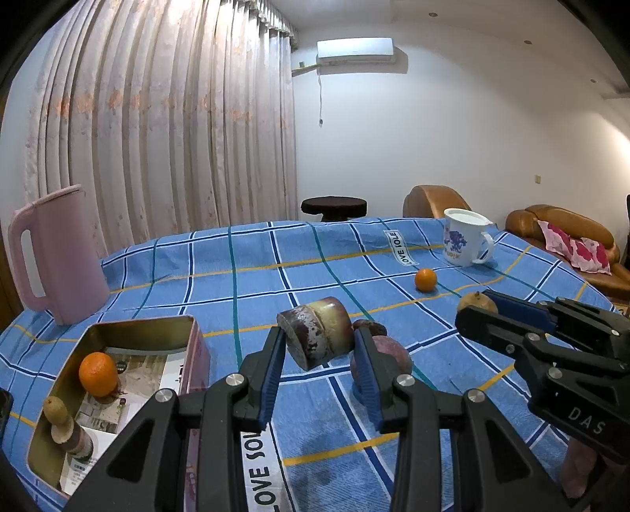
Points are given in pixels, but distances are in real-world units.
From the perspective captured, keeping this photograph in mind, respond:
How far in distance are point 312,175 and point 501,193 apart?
2201 millimetres

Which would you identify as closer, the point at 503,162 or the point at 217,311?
the point at 217,311

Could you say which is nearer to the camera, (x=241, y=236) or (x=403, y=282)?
(x=403, y=282)

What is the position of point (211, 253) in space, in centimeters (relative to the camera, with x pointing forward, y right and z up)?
(40.3, -18.8, 3.2)

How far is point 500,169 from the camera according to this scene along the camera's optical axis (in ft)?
6.320

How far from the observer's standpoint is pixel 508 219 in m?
1.918

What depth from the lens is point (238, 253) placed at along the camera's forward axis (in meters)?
0.410

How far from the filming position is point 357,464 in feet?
0.406

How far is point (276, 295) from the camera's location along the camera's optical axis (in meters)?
0.333

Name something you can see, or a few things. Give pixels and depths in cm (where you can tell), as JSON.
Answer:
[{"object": "white mug", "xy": [465, 242], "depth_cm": 39.4}, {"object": "purple fruit", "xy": [392, 357]}, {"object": "pink jug", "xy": [55, 260]}, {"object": "dark stool", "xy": [334, 207], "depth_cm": 208.8}, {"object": "small brown fruit", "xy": [55, 408]}, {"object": "gold tin box", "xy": [158, 329], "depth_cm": 20.6}]

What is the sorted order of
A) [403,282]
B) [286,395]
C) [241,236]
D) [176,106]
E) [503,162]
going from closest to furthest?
[286,395] < [403,282] < [241,236] < [176,106] < [503,162]

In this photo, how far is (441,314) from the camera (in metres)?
0.277

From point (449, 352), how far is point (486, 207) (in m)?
2.735

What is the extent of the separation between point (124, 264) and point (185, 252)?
14.7cm

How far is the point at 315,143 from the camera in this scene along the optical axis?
240.7 cm

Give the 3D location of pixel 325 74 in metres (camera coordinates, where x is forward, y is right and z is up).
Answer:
(2.016, 0.091, 2.168)

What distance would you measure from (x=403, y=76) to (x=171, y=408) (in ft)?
9.508

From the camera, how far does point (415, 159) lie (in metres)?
2.220
